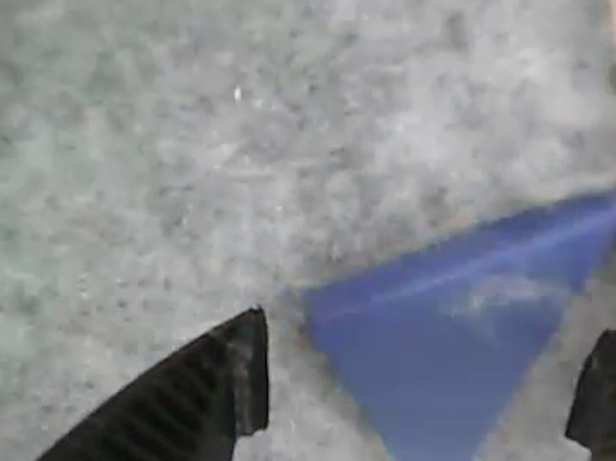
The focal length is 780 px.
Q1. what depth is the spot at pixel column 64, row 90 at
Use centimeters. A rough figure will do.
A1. The camera is 11 centimeters from the spot at pixel column 64, row 90.

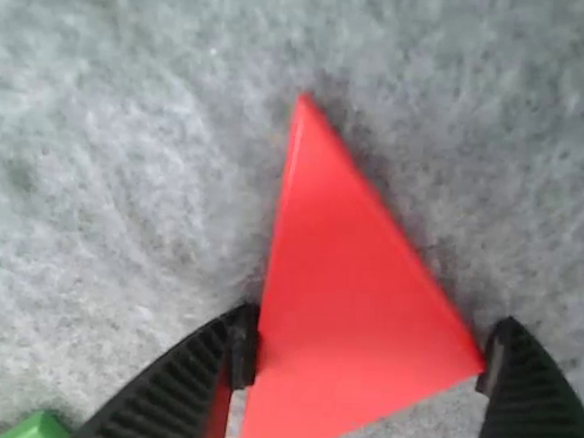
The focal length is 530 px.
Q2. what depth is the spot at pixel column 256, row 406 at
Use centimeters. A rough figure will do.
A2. The camera is 12 centimeters from the spot at pixel column 256, row 406.

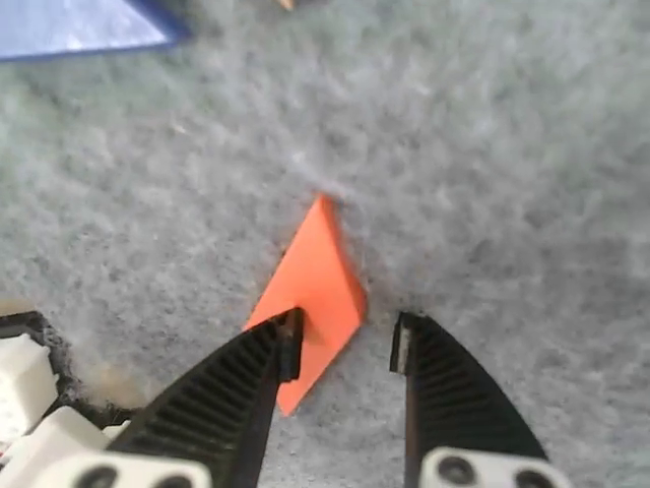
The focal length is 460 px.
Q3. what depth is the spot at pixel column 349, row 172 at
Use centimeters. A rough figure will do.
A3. The camera is 11 centimeters from the spot at pixel column 349, row 172.

